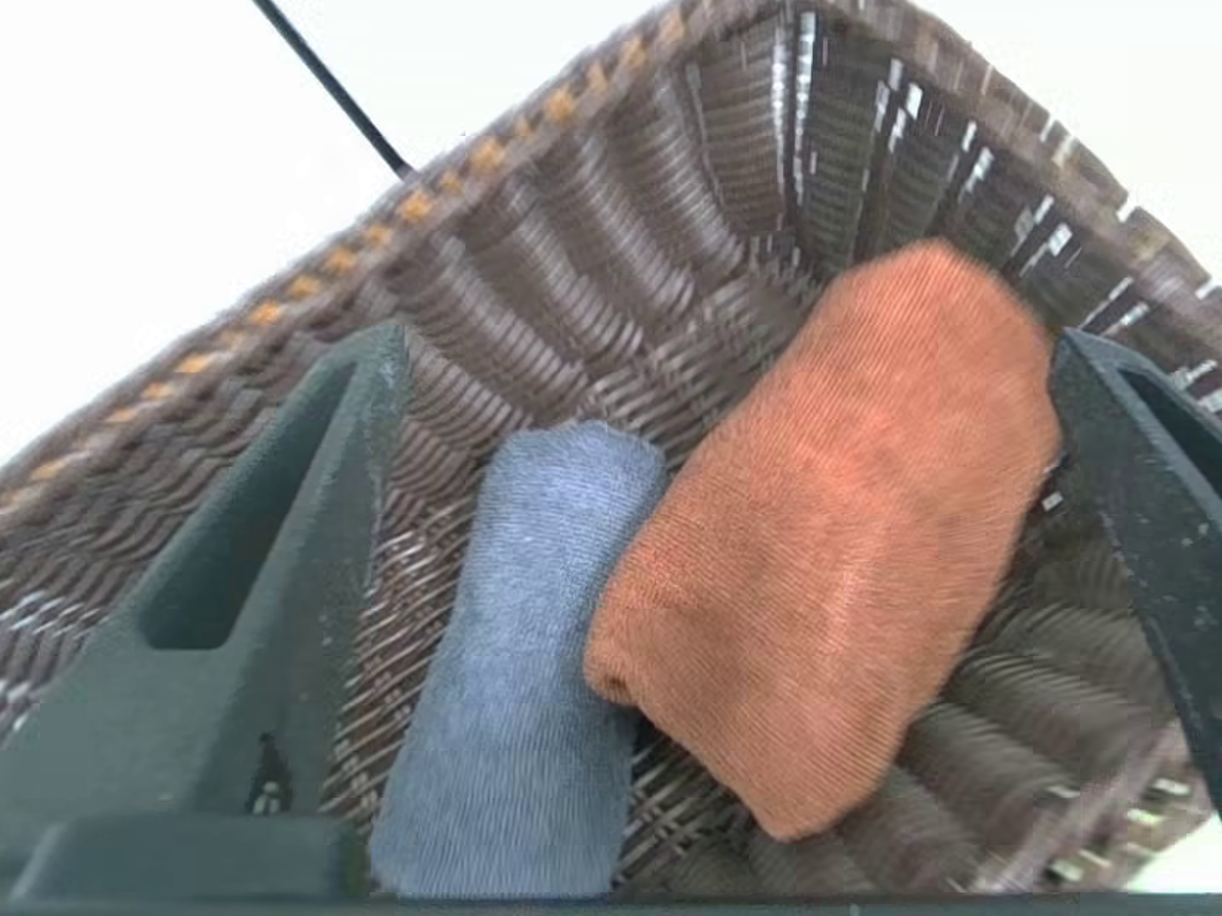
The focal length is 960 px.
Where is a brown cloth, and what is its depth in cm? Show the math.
Pixel: (809, 573)
Endpoints: (692, 752), (1011, 296)
Apparent span = √((1011 - 692)² + (752 - 296)²) = 557 px
True span ≈ 12.4 cm
Distance from the camera = focal length · true span / apparent span = 960 · 12.4 / 557 = 21.4 cm
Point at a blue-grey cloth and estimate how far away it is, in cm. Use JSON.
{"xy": [500, 825], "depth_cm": 21.7}
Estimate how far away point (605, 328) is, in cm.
29.3
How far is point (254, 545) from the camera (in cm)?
9.0
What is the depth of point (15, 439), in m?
0.359
